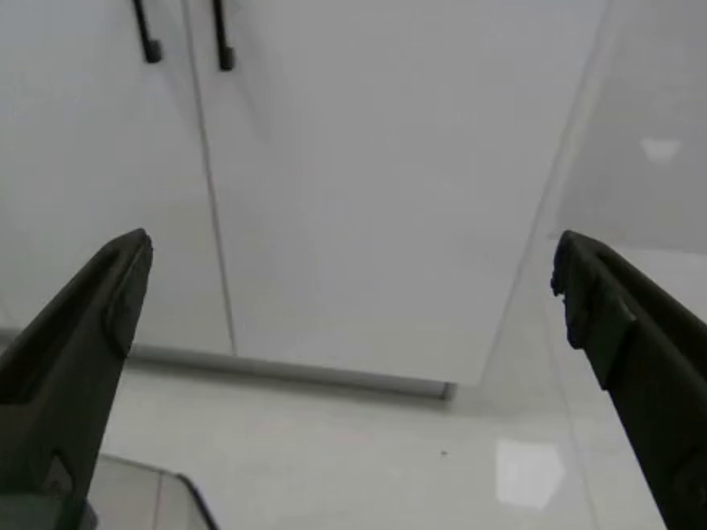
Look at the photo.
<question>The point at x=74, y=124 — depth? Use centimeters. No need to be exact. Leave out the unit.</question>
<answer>59</answer>
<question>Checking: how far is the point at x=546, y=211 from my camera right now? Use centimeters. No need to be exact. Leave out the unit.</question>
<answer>58</answer>
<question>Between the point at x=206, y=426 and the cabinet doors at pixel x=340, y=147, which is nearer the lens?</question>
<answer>cabinet doors at pixel x=340, y=147</answer>
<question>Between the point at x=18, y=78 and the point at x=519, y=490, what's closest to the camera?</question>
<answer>point at x=18, y=78</answer>
